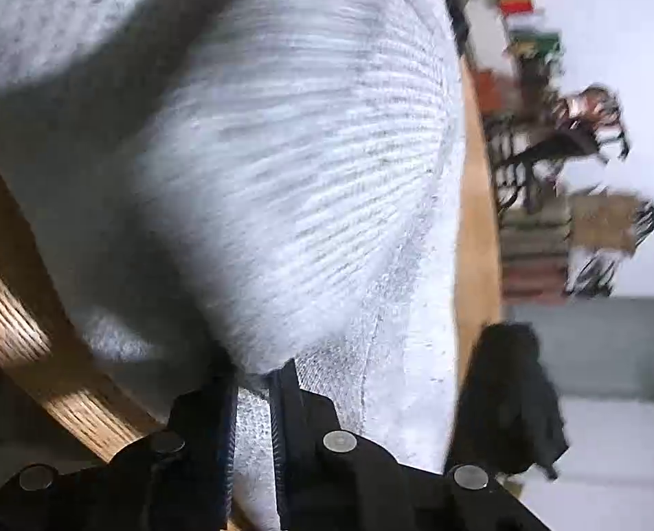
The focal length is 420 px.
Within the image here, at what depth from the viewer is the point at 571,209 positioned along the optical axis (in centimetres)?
264.2

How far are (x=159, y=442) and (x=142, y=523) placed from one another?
0.071ft

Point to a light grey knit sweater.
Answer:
[256,122]

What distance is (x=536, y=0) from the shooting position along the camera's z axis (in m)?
1.82

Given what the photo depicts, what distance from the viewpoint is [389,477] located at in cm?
6.5

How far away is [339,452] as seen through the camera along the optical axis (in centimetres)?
7.2

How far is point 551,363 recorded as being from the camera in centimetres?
374.8

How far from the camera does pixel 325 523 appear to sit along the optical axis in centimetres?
6.5

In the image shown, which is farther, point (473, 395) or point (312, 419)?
point (473, 395)

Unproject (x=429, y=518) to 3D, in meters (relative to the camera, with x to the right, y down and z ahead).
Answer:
(0.020, 0.045, 0.064)

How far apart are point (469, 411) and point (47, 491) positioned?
29.31 inches

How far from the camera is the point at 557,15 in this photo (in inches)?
74.92

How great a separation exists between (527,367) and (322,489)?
2.407ft

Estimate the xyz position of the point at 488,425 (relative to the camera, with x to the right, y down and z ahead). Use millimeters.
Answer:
(293, 277, 666)

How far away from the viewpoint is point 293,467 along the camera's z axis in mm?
71

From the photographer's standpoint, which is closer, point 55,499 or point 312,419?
point 55,499

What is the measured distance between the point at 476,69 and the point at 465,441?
6.653ft

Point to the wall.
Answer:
[623, 26]
